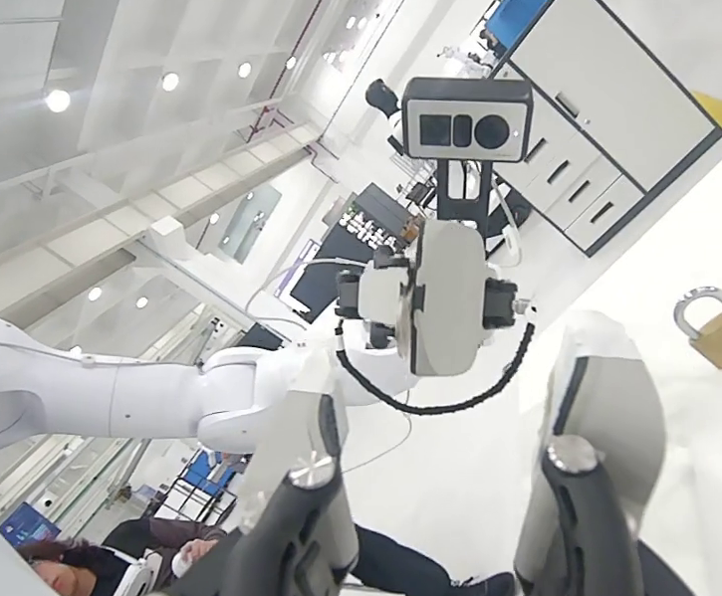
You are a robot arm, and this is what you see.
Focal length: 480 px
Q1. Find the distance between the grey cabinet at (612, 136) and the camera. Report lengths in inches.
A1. 72.1 inches

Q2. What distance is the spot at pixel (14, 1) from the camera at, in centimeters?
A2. 289.3 centimeters

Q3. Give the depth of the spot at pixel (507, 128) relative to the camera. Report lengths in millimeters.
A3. 241 millimeters

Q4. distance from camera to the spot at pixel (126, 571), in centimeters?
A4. 127.2 centimeters

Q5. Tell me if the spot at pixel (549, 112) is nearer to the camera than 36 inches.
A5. no

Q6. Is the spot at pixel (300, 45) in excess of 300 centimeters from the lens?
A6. yes

